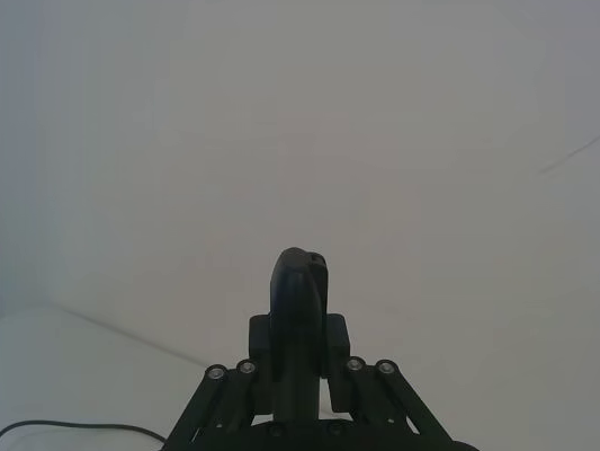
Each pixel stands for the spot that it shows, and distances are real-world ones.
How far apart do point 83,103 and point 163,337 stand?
407mm

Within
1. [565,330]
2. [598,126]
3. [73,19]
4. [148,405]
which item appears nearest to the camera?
[598,126]

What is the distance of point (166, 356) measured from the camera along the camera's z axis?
0.70 meters

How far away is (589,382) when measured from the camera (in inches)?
18.69

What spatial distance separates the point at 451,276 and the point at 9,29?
0.82 m

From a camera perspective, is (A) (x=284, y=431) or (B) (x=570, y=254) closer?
(A) (x=284, y=431)

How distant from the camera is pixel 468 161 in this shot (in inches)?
18.96

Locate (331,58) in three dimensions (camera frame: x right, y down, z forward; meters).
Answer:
(0.036, -0.195, 0.522)

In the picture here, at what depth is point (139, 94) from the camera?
652mm

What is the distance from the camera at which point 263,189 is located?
0.59 m

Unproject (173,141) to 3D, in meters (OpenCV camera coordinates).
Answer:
(-0.185, -0.123, 0.642)

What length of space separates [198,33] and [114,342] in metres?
0.50

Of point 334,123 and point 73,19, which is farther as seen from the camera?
point 73,19

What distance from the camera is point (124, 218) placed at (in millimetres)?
714

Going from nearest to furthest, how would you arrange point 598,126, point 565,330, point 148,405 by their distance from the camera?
point 598,126 < point 565,330 < point 148,405

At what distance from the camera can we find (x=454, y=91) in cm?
47.5

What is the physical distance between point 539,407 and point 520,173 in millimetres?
266

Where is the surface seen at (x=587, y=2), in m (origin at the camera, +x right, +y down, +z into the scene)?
(0.259, -0.201, 0.415)

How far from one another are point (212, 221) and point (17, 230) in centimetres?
48.6

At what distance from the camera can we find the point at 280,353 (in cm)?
15.2

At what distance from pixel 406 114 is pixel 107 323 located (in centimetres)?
62.1

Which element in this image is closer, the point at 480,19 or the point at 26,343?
the point at 480,19

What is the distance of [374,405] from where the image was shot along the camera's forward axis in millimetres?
133
